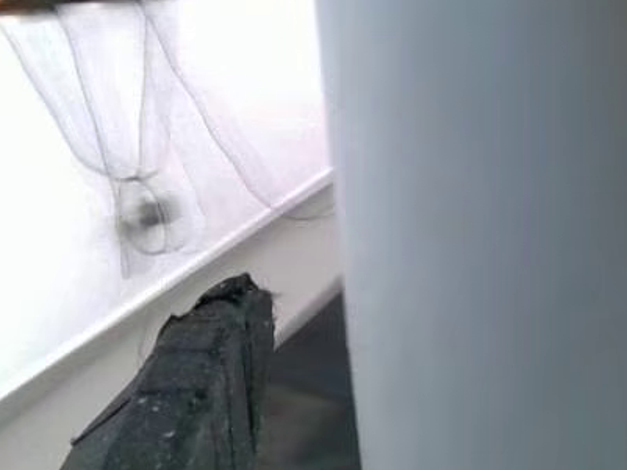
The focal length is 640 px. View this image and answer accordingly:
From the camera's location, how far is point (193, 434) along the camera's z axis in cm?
7.0

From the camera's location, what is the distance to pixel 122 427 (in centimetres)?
7.2

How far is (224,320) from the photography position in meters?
0.089

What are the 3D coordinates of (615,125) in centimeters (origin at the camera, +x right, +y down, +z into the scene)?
(2.1, -0.8, 4.3)

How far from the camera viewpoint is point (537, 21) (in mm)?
46

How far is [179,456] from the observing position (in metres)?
0.067

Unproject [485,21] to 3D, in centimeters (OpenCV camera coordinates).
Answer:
(1.4, -1.7, 4.9)

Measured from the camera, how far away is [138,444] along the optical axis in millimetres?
69

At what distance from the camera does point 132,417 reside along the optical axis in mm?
73

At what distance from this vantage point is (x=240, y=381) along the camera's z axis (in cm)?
8.3

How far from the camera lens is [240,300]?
0.315 feet
